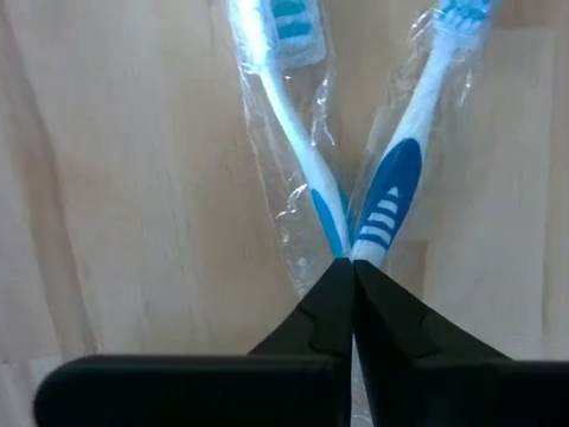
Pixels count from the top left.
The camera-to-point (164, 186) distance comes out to 4.8 inches.
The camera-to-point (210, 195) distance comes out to 4.8 inches.
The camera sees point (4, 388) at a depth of 5.0 inches.
